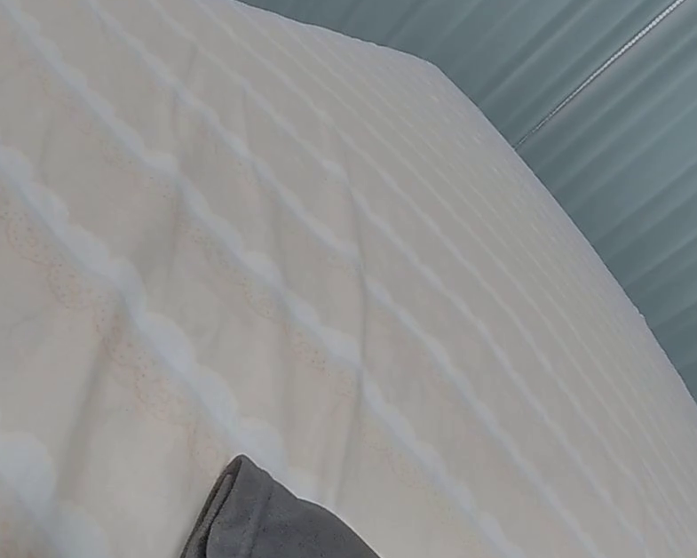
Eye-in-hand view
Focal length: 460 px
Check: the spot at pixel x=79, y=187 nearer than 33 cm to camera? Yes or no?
yes

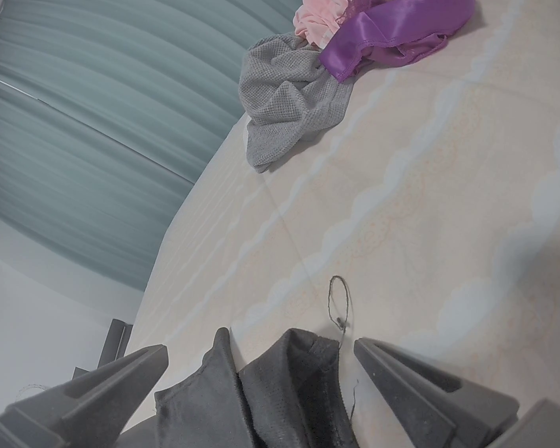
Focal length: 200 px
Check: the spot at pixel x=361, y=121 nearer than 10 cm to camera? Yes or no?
no

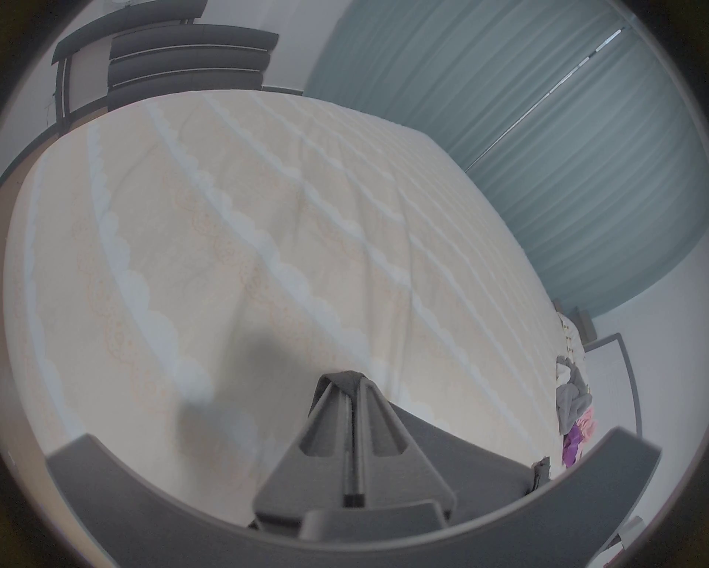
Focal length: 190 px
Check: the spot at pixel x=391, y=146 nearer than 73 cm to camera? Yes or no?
yes

